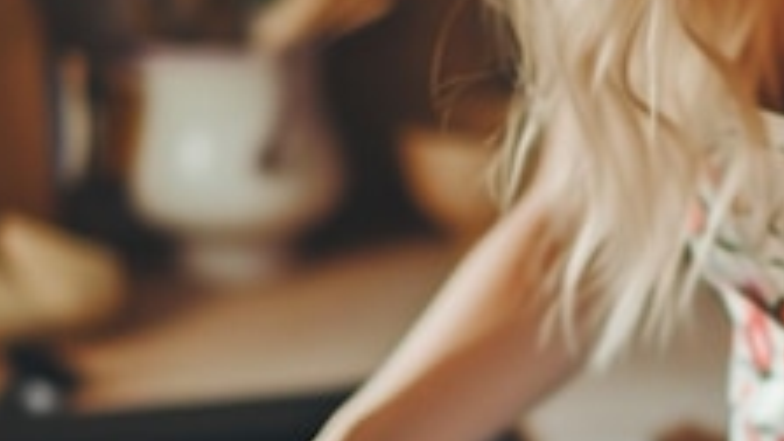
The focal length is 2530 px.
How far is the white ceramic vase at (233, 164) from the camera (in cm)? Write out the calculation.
Edges: (233, 48), (233, 284)
Physical size ≈ 20.3 cm
Size in the image = 284 − 48 = 236 px
Depth = focal length × physical size ÷ size in the image = 2530 × 20.3 ÷ 236 = 217.6 cm
